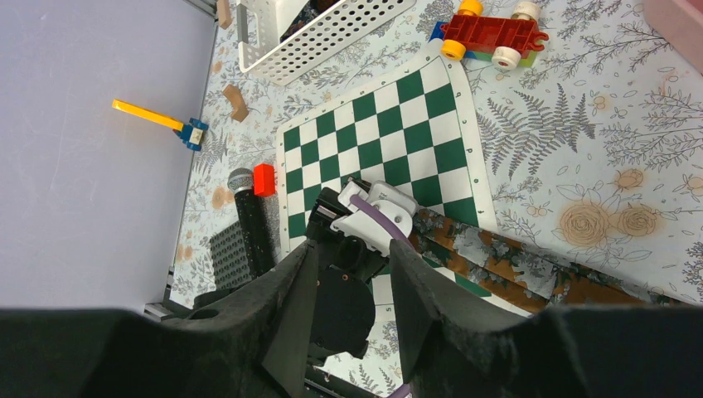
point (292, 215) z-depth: 58 cm
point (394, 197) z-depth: 29 cm
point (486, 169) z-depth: 41 cm
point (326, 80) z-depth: 58 cm
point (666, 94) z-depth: 32 cm
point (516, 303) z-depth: 35 cm
